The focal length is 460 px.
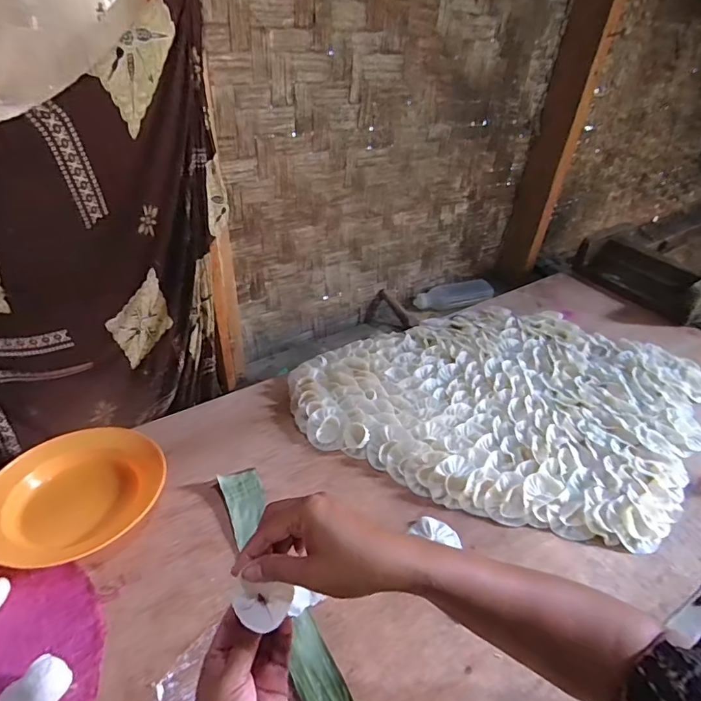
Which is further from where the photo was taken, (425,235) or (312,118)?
(425,235)

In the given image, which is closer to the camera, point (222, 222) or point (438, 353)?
point (222, 222)

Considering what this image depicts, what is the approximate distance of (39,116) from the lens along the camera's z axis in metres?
0.516

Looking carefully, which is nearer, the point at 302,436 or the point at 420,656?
the point at 420,656

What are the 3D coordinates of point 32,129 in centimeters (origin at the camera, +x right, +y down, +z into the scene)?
(-34.9, -24.5, 51.8)

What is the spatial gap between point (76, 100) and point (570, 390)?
85.6 cm

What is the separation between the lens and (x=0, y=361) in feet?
2.063

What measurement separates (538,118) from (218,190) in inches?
31.47

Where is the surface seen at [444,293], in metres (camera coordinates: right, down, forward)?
(0.258, -0.157, 1.243)

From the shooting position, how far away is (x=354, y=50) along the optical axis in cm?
78.4

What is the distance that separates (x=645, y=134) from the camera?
4.168 feet

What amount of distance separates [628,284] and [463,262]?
41.4cm

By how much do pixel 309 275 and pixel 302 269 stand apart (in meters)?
0.022

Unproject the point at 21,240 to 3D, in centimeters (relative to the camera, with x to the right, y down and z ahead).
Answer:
(-39.5, -13.3, 56.8)

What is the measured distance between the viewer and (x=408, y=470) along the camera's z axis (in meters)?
0.696

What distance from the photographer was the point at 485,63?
92.6 cm

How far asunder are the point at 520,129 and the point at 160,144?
0.847 metres

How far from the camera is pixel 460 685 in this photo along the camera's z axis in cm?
49.8

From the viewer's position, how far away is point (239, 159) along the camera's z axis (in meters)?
0.796

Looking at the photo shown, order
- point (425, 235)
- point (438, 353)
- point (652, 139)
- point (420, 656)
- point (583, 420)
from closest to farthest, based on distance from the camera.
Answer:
point (420, 656) → point (583, 420) → point (438, 353) → point (425, 235) → point (652, 139)

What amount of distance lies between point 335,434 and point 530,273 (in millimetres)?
839

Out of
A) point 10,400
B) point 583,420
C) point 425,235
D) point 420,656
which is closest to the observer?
point 420,656

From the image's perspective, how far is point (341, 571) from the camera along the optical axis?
1.128ft
